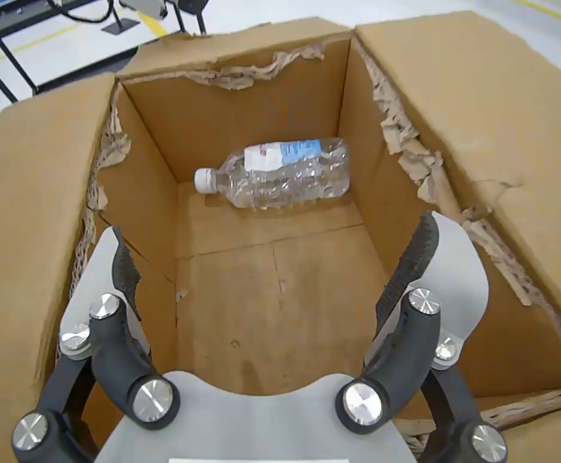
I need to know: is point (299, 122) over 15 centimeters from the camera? Yes
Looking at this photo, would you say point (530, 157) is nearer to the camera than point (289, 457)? No
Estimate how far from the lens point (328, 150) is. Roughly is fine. Around 32 centimeters
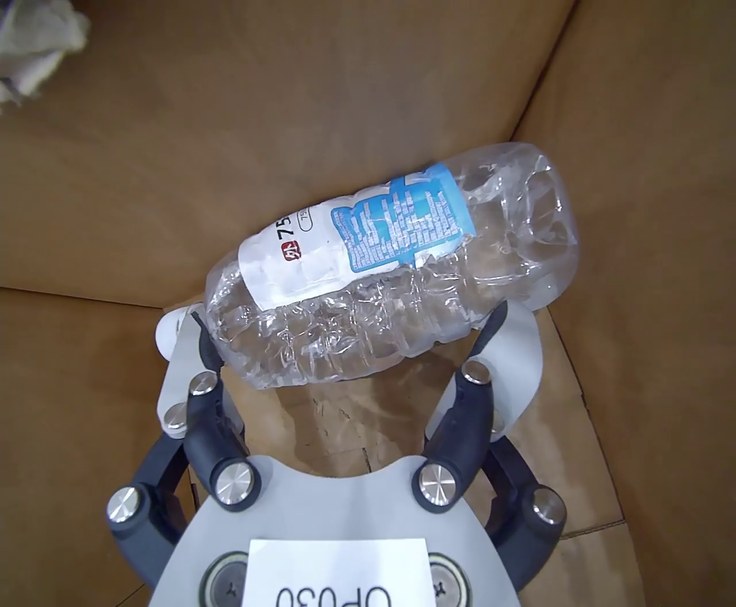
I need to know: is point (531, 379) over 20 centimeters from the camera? No
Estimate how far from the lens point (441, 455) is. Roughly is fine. Around 6 centimeters
